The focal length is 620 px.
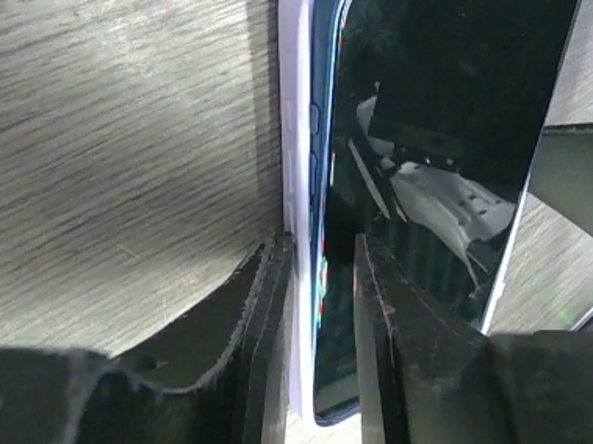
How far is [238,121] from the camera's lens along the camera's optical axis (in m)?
0.13

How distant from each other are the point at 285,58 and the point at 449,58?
35 millimetres

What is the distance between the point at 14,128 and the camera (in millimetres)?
101

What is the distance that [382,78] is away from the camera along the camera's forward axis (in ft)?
0.40

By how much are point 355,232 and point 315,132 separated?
0.03 metres

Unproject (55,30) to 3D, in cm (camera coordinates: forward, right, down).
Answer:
(9.7, -3.8, -3.0)

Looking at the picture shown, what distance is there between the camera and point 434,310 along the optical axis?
0.09m

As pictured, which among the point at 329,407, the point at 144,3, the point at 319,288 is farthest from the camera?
the point at 329,407

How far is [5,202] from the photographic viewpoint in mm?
107

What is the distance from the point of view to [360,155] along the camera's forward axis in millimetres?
130

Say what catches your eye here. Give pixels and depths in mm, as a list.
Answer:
- lilac phone case (298, 74): 118 mm

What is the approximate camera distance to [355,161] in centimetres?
13.0

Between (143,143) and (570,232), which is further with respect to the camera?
(570,232)

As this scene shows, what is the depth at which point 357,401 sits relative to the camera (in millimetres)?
192

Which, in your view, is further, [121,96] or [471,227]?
[471,227]

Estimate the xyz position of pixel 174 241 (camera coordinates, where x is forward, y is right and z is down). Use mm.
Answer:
(135, -26, 4)

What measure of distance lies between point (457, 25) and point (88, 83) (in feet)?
0.24
